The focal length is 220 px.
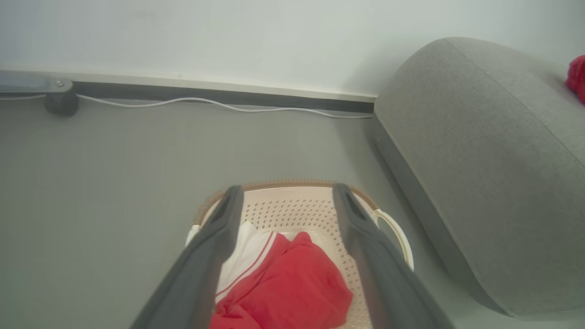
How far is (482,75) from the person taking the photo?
39.5 cm

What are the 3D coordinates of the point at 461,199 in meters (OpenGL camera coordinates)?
(0.317, -0.049, -0.411)

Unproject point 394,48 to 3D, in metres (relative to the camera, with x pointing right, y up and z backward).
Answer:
(0.291, 0.364, -0.634)

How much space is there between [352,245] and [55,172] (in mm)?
599

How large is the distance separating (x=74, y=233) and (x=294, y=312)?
403 millimetres

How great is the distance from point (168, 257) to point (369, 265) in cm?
42.1

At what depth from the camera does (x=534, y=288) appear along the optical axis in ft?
1.026

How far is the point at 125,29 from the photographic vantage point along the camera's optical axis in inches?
17.53

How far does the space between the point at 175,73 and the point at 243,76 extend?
17.1 cm

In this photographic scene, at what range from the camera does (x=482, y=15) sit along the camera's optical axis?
23.12 inches

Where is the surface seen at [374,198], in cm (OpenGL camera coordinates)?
(21.6, -6.6, -59.5)

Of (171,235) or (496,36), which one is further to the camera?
(496,36)

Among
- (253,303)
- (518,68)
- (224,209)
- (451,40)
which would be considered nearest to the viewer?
(224,209)

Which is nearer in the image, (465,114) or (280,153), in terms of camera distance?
(465,114)

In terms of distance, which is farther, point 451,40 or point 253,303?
point 451,40

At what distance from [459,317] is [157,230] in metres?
0.649

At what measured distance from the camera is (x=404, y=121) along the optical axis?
531 mm

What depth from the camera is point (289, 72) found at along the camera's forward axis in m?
0.627

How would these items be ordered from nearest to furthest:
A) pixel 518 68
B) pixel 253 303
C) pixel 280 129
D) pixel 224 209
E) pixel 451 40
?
pixel 224 209 → pixel 253 303 → pixel 518 68 → pixel 451 40 → pixel 280 129

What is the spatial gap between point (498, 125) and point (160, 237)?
0.625m

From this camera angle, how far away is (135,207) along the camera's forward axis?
42.2 centimetres

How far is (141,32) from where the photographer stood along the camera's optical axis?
458 millimetres

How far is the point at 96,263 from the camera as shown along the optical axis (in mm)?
354
